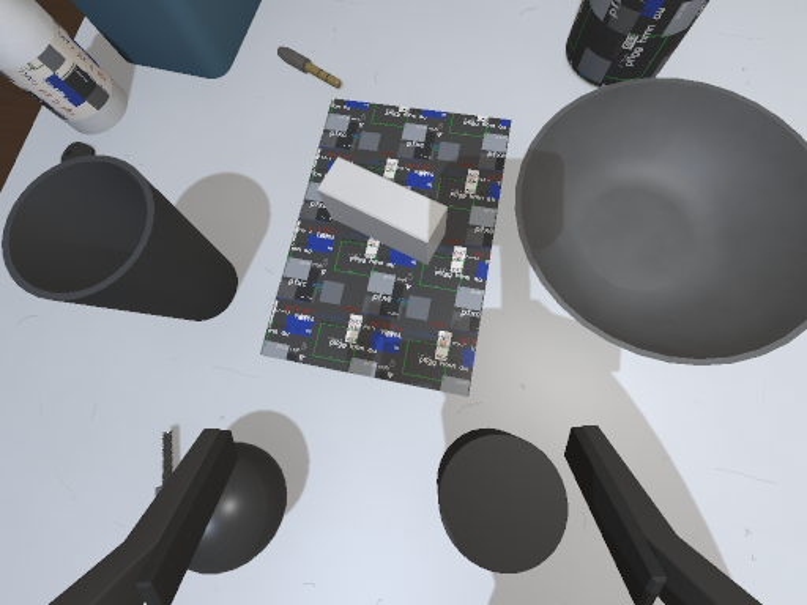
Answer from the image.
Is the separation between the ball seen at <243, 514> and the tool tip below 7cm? no
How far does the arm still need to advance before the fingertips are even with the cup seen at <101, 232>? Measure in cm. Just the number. 12.9
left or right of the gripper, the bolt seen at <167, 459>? left
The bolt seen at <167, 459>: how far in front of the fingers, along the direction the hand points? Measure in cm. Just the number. 8.9
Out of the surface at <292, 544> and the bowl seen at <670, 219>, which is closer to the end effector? surface at <292, 544>
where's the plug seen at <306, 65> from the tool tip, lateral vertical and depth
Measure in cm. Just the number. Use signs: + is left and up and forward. 6.6, 9.6, 25.7
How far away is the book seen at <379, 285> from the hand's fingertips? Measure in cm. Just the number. 14.3
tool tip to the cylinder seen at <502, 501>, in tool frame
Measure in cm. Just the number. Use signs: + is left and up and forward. -4.5, -8.8, 4.8
